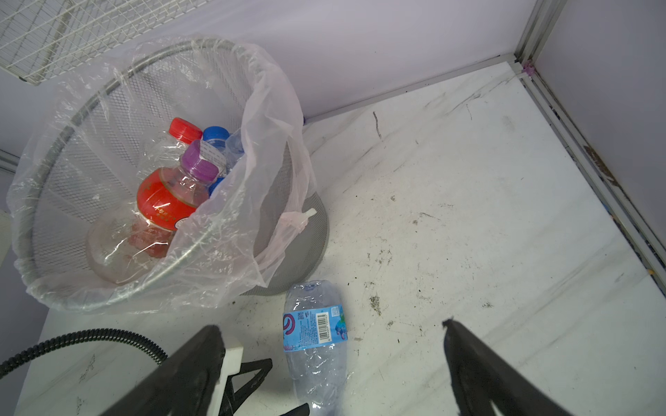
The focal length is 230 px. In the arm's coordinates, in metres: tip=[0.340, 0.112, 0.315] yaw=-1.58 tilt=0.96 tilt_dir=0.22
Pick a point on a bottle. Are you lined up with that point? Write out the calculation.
Bottle: pixel (315, 346)
Where the gripper would land, going straight down: (387, 326)
Error right in the image ≈ -0.097 m
Error up in the image ≈ -0.023 m
Image right, in the arm's axes = (cos(yaw), sin(yaw)) = (cos(-1.58), sin(-1.58)) = (-0.009, -1.000)
Image up, in the arm's axes = (-sin(yaw), cos(yaw)) = (1.000, -0.009)
Move = error right × image right + error up × image up = -0.097 × (-0.009, -1.000) + (-0.023) × (1.000, -0.009) = (-0.022, 0.097) m
New position = tip + move = (0.340, 0.112) + (-0.022, 0.097) = (0.318, 0.209) m
Distance to move = √((-0.022)² + 0.097²) = 0.099 m
Lined up (within 0.02 m)? 0.099 ≥ 0.02, so no
